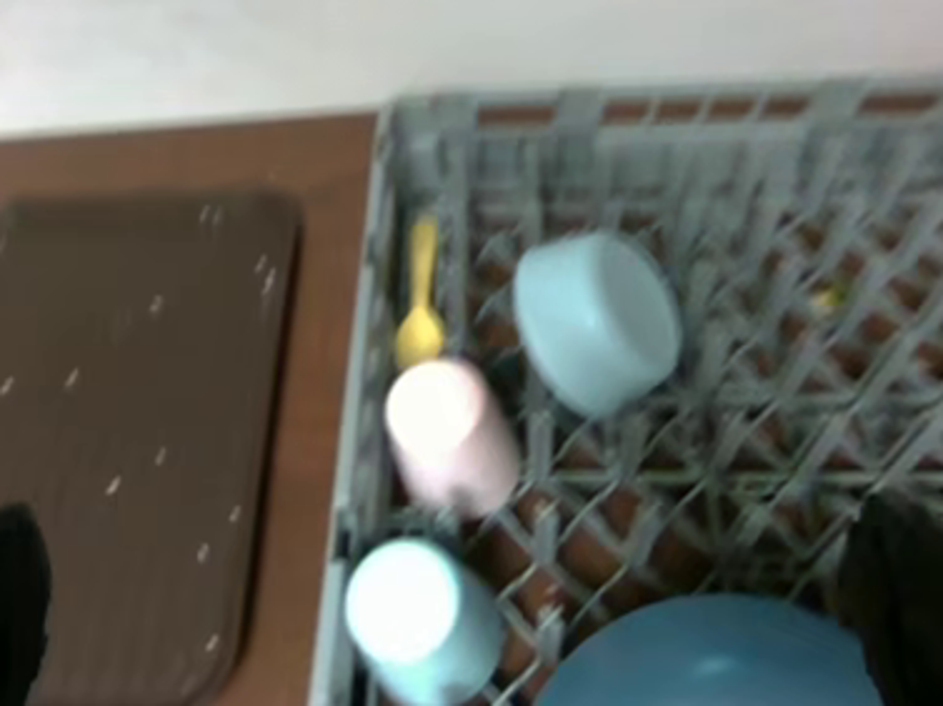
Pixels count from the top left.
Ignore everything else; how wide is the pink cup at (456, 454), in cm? 6.4 cm or so.
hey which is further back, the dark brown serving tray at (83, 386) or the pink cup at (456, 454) the dark brown serving tray
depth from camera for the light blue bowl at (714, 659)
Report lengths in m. Roughly 0.358 m from the viewpoint.
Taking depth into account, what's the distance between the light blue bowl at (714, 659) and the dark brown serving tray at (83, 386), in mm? My estimate is 459 mm.
